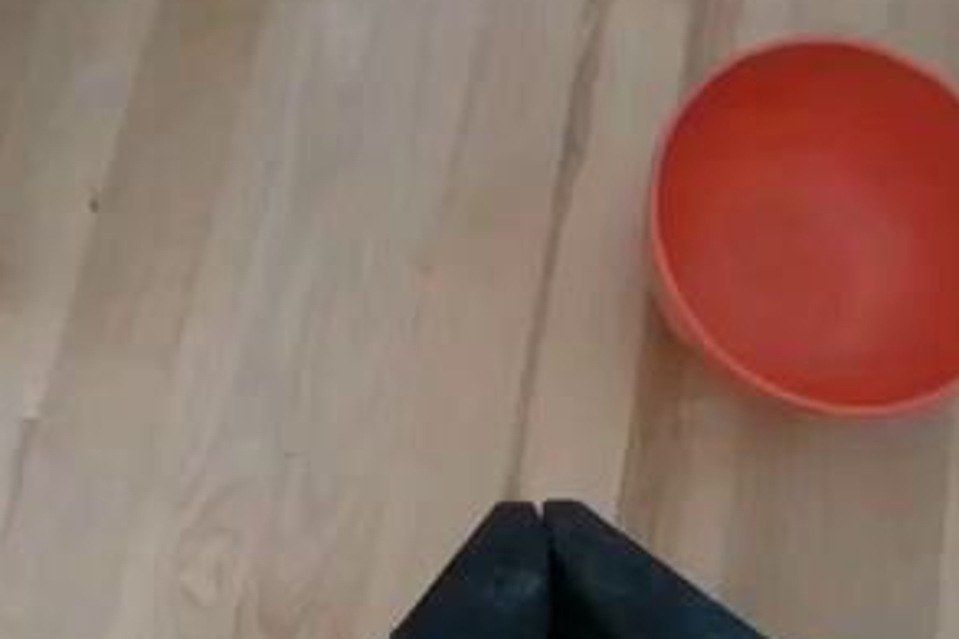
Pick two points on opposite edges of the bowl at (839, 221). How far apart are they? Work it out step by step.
True size ≈ 14.7 cm
Opposite edges: (839, 40), (839, 414)
Size in the image = 414 - 40 = 374 px
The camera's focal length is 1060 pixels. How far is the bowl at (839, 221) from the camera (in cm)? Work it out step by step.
Distance from the camera = focal length × true size / size in the image = 1060 × 14.7 / 374 = 41.7 cm
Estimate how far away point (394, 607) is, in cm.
41.8
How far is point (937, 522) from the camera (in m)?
0.448
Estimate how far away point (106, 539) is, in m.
0.412
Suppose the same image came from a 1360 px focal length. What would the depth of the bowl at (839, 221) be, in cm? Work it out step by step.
Distance from the camera = focal length × true size / size in the image = 1360 × 14.7 / 374 = 53.5 cm
